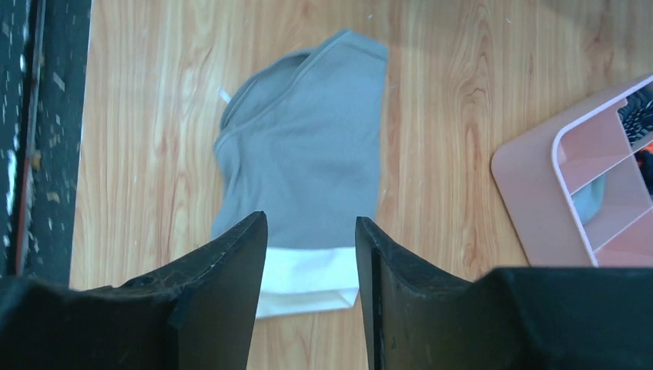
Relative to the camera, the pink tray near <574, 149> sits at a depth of 37 cm.
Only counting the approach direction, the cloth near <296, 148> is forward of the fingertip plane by 12 cm.
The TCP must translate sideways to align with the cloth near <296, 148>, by 2 cm to the left.
